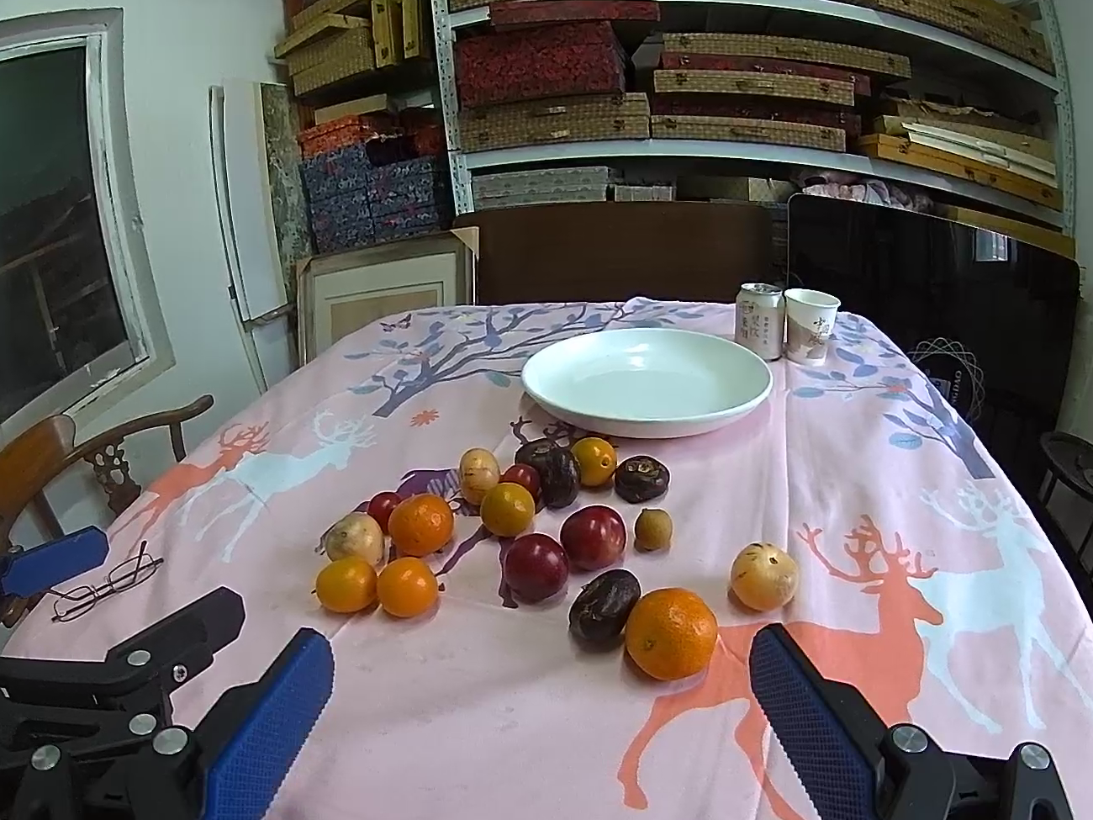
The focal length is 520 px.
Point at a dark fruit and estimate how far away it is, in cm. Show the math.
Location: (594, 532)
Opposite edges: (566, 551), (623, 523)
Size in pixels = sqrt((623 - 566)^2 + (551 - 523)^2) = 64 px
Real size: about 4.0 cm
Depth = focal length * real size / size in pixels = 520 * 4.0 / 64 = 32.5 cm
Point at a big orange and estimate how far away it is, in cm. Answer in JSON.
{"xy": [669, 626], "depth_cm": 23.5}
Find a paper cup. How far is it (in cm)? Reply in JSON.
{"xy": [810, 312], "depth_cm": 53.5}
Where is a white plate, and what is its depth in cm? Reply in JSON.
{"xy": [646, 383], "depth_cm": 54.7}
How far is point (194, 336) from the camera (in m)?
1.226
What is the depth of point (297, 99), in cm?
127.1
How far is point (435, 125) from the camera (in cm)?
140.6
